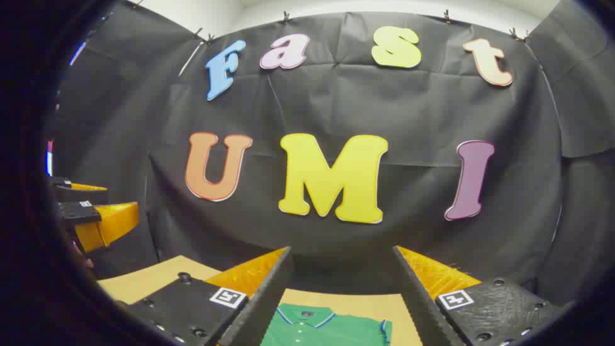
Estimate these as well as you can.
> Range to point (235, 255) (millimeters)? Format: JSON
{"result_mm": 715}
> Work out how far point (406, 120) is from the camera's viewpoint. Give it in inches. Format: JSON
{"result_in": 23.5}
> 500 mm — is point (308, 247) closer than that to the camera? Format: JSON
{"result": false}
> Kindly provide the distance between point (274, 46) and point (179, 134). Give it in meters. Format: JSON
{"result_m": 0.663}
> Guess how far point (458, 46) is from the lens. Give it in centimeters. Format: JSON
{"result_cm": 57.0}
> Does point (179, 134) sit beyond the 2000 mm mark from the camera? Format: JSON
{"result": false}
